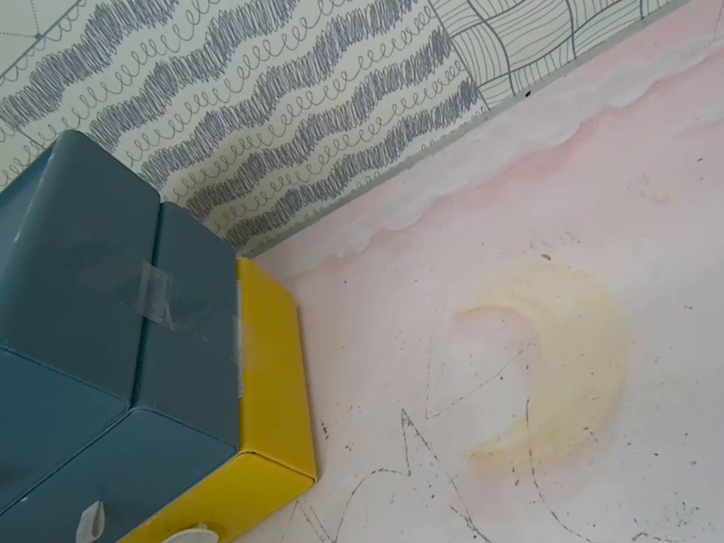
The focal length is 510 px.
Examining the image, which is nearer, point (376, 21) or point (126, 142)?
point (376, 21)

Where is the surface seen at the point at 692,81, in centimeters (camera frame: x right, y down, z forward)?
(26.1, -14.1, 36.9)

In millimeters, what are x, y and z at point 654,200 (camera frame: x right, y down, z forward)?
(209, -48, 334)

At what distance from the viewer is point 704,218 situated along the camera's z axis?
0.30m

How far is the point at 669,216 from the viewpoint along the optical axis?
32.0 centimetres

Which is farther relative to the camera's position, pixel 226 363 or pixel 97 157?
pixel 97 157

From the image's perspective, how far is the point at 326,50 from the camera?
20.45 inches

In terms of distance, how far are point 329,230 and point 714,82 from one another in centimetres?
39.0

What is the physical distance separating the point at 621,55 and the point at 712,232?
21.1cm

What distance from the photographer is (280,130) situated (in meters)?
0.58

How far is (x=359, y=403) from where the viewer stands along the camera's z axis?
0.42 meters

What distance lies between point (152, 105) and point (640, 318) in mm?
503

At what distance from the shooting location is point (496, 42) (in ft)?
1.63

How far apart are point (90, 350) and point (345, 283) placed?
9.84 inches

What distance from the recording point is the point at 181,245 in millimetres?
439

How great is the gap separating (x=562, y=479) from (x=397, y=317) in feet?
0.66

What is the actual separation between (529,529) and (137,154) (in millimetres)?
540

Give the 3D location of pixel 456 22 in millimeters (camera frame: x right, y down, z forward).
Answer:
(93, -217, 489)

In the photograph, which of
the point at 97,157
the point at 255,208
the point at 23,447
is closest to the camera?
the point at 23,447

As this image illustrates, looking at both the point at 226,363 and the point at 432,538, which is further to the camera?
the point at 226,363

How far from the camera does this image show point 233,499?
0.38 metres

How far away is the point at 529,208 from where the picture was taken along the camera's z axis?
410 millimetres

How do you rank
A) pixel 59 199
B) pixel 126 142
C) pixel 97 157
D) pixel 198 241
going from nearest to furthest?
pixel 59 199, pixel 97 157, pixel 198 241, pixel 126 142
